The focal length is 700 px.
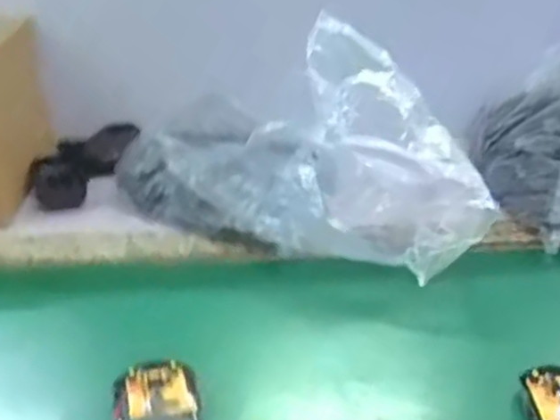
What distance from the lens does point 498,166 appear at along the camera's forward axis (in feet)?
2.43

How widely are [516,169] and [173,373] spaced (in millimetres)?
419

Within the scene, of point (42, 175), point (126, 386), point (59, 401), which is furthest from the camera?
point (42, 175)

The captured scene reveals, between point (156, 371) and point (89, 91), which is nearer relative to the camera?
point (156, 371)

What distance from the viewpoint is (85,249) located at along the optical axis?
2.189 feet

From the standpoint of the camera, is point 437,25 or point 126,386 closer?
point 126,386

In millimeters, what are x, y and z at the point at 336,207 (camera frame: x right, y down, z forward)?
(61, -3, 755)

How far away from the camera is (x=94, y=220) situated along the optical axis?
729 millimetres

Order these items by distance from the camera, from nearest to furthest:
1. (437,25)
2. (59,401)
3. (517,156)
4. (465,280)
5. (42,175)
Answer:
(59,401) → (465,280) → (517,156) → (42,175) → (437,25)

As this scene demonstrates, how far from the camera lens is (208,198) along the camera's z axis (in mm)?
682

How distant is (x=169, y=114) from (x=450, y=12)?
1.486ft

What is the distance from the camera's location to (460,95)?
1219mm

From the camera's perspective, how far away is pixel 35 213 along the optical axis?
28.67 inches

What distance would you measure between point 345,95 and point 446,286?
0.19 m

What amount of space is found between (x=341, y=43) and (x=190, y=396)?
330 mm

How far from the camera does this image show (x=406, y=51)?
3.706 feet

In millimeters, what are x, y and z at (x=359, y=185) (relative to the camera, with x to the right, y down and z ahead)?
(83, -26, 736)

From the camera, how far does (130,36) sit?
1.18 m

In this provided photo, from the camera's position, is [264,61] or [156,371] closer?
[156,371]

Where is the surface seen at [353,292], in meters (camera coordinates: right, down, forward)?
(0.062, 0.070, 0.594)

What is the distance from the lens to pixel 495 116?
2.609ft

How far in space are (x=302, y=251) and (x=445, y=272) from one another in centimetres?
12.7

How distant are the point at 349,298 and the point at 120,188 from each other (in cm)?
28.3
